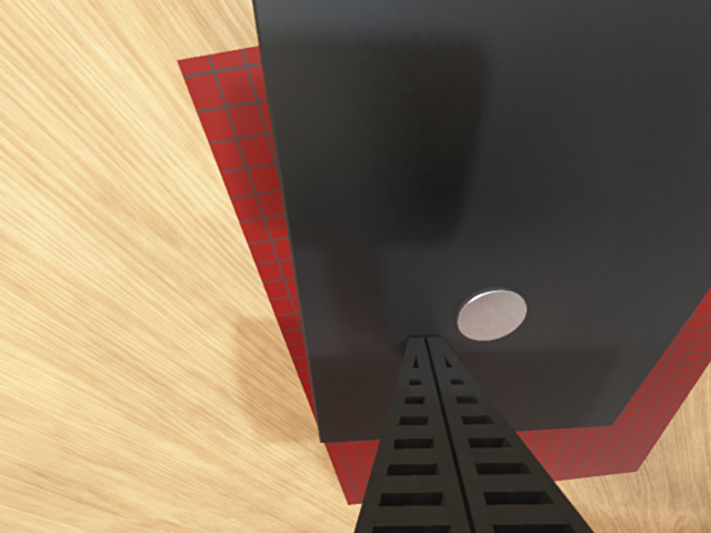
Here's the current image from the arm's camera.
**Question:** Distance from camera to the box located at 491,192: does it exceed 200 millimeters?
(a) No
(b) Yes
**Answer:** a

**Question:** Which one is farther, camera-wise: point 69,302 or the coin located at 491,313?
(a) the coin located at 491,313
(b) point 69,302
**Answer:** b

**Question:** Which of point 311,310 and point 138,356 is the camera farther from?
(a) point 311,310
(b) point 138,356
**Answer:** b

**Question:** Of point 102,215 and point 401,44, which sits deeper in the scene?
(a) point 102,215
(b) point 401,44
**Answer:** a

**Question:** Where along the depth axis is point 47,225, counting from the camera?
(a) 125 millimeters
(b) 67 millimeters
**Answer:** a

